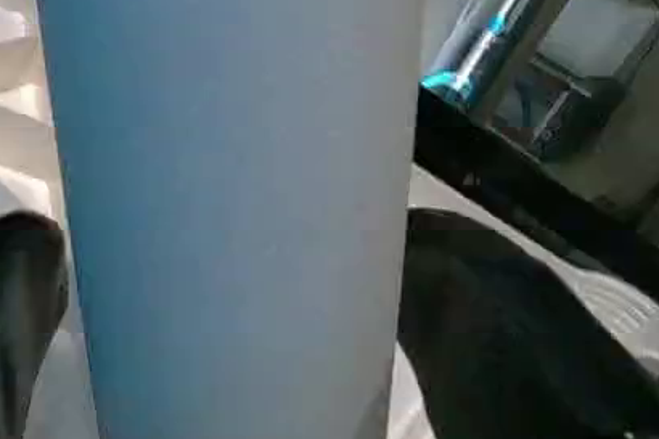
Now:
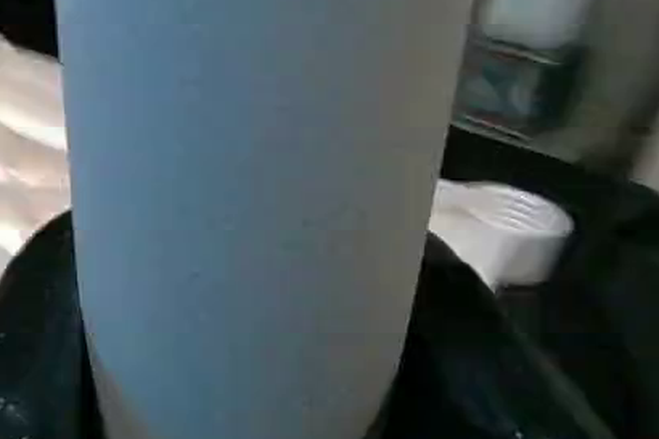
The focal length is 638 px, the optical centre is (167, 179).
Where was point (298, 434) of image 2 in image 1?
out of view
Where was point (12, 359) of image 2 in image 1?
on the gripper
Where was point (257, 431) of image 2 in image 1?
out of view
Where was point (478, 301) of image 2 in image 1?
on the gripper
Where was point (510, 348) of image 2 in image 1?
on the gripper
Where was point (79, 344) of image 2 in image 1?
on the gripper
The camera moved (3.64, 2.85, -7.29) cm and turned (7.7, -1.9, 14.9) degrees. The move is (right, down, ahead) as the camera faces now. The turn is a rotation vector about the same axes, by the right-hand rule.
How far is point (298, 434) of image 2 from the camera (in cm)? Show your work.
In image 1: out of view, so can't triangulate
Depth by eye ≈ 6.4 cm
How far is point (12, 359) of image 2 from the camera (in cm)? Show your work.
In image 1: it moves with the camera, so can't triangulate
Depth by eye ≈ 6.1 cm
